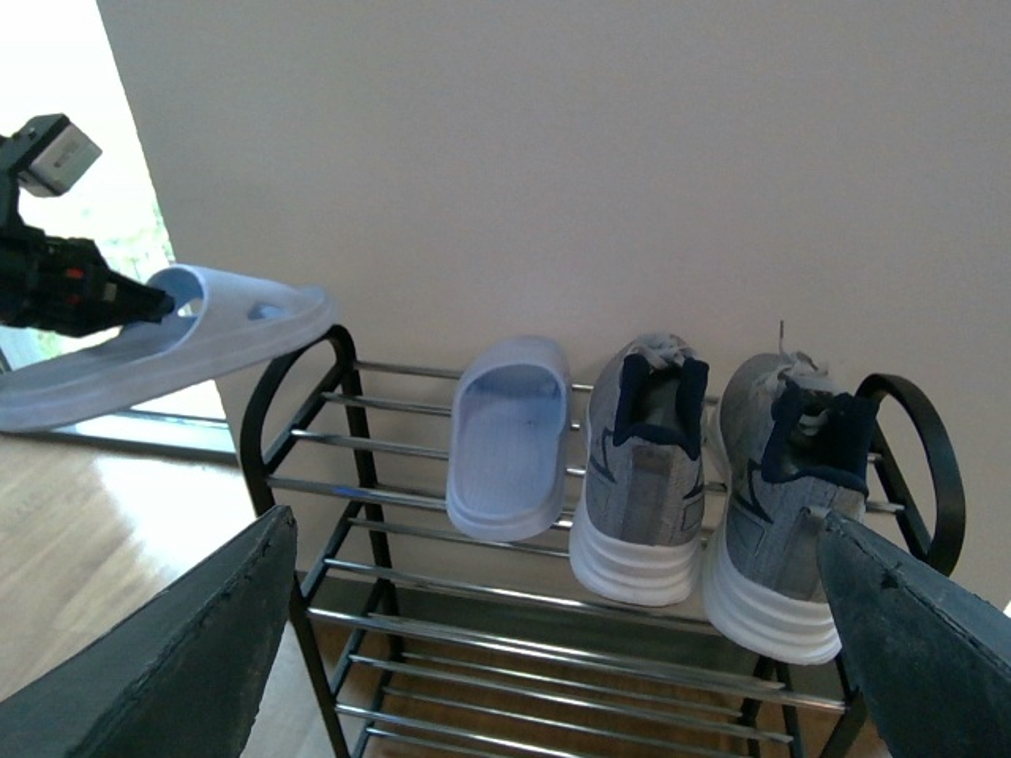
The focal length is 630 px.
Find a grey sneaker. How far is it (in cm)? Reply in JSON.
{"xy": [634, 540], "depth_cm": 36.1}
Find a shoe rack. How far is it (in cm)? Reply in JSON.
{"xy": [556, 690], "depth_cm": 88.5}
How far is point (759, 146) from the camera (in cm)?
49.3
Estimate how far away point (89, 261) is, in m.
0.357
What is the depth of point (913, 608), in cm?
7.8
